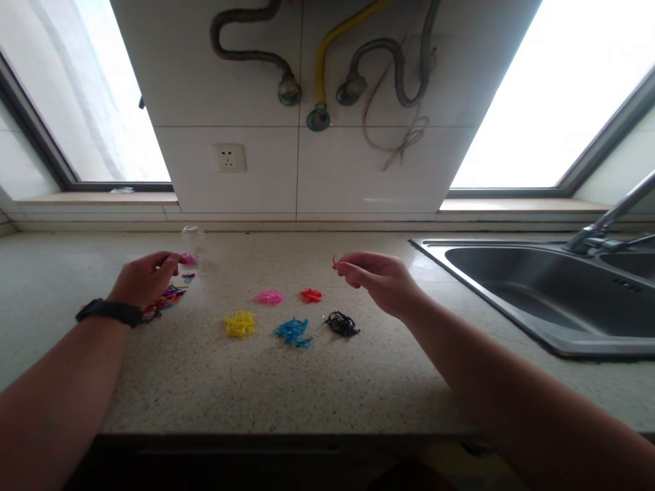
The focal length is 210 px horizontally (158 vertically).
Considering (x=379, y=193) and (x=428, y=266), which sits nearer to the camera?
(x=428, y=266)

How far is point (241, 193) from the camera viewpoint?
1.929 feet

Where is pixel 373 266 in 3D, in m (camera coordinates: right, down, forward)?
(0.054, 0.035, 0.281)

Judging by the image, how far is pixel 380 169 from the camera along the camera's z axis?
60.9 centimetres

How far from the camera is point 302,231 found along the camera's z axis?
0.69 metres

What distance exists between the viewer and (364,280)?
25.7 centimetres

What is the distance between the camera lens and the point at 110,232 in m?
0.56

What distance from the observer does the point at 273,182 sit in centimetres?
58.9

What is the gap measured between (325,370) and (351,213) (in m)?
0.54

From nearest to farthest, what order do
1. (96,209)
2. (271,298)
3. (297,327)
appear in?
(297,327)
(271,298)
(96,209)

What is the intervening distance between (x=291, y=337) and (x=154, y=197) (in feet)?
2.25

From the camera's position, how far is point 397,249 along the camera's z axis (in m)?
0.62

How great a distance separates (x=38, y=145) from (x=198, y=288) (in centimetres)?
87.1

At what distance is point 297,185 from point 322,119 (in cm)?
21.0

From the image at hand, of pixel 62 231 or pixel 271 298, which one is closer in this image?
pixel 271 298

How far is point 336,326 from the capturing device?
341 mm

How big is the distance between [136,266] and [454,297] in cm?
55.5

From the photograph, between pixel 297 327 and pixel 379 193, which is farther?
pixel 379 193

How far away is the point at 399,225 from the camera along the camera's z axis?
0.75 meters

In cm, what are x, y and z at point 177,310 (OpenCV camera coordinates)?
(-25.9, 15.1, 32.9)

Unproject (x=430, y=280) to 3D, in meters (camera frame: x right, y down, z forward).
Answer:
(0.209, 0.098, 0.499)

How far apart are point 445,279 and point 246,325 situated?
42.1 centimetres

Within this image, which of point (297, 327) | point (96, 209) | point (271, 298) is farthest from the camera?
point (96, 209)
